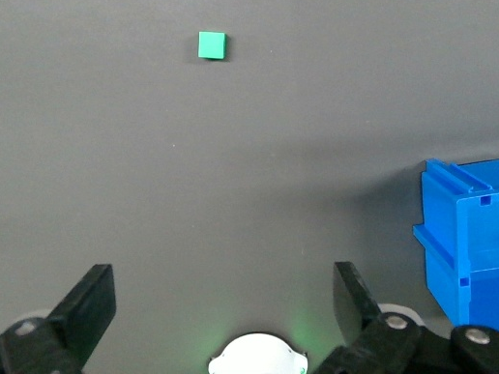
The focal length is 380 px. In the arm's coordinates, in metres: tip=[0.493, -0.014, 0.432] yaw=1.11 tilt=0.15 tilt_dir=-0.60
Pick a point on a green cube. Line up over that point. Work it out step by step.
Green cube: pixel (212, 43)
Spot straight below the gripper: (247, 119)
Error right in the image: about -0.048 m
Error up in the image: about 0.117 m
Image right, in the arm's axes = (cos(yaw), sin(yaw)) = (cos(1.11), sin(1.11)) = (0.445, 0.896)
Image up, in the arm's axes = (-sin(yaw), cos(yaw)) = (-0.896, 0.445)
Move = error right * image right + error up * image up = -0.048 * (0.445, 0.896) + 0.117 * (-0.896, 0.445) = (-0.126, 0.009) m
Goal = tip + move = (0.493, -0.014) + (-0.126, 0.009) = (0.367, -0.005) m
Length of the move = sqrt((-0.126)^2 + 0.009^2) = 0.126 m
Lined up before moving (within 0.02 m)? 0.126 >= 0.02, so no
